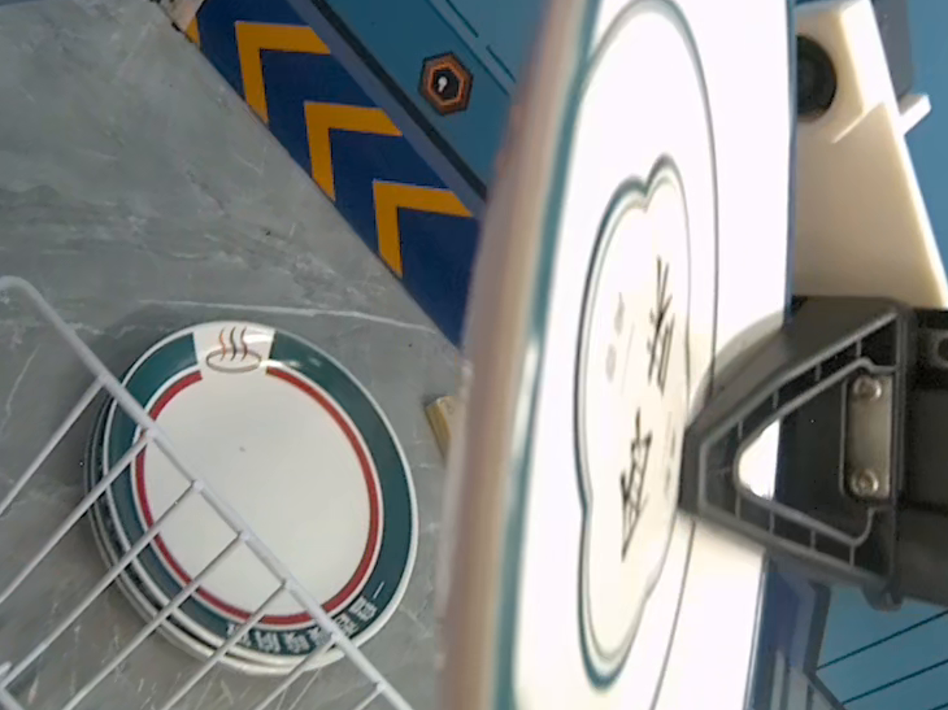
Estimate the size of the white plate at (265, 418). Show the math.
Real span ≈ 17.6 cm
Edge pixels: (172, 333), (330, 657)
Apparent span = √((330 - 172)² + (657 - 333)²) = 360 px
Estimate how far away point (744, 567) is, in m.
0.208
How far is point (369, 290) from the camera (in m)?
0.643
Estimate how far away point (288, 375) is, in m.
0.513
